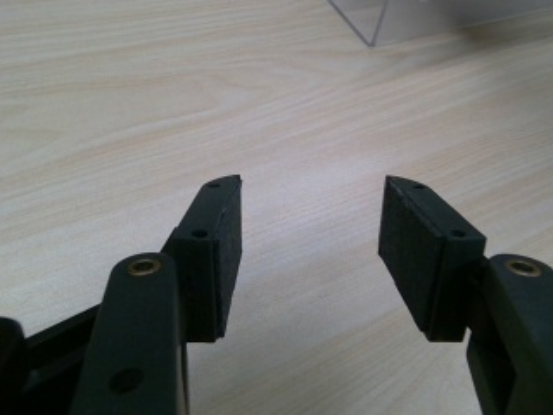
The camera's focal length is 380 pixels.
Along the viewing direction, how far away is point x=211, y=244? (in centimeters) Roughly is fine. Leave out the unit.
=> 8
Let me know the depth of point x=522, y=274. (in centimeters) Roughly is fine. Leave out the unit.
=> 7
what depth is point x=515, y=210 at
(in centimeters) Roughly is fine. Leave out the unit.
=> 18
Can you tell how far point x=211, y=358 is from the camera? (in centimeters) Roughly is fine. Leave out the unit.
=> 13
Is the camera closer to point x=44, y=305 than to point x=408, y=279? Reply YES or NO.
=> NO
